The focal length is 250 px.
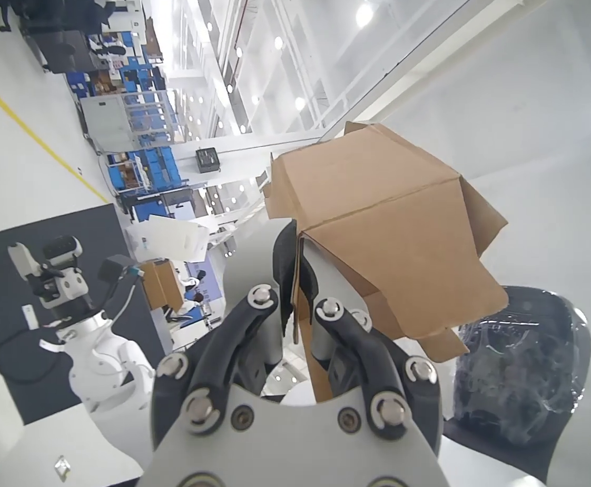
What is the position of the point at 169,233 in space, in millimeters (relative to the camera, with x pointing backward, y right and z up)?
(-1189, -603, 46)

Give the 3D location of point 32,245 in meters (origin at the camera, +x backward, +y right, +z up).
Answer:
(-0.895, -1.005, -0.009)

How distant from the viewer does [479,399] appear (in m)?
0.30

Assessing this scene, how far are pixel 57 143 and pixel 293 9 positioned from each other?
19.797 ft

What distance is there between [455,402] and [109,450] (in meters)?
2.80

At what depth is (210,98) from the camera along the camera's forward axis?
7474 millimetres

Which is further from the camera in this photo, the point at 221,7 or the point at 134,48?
the point at 221,7

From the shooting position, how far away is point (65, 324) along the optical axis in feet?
1.27

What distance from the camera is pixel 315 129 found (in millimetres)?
7266

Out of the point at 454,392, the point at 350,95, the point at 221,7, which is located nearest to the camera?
the point at 454,392

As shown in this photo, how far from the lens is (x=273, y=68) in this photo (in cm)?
705.3

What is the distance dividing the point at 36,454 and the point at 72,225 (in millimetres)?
1346

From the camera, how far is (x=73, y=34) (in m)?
2.82

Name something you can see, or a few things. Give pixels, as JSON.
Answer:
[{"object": "carton", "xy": [387, 225]}]

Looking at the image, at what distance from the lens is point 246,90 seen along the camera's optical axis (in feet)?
25.53

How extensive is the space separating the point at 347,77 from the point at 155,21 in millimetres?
5239

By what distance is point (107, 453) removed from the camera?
187.5cm

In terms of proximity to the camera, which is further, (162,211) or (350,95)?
(162,211)
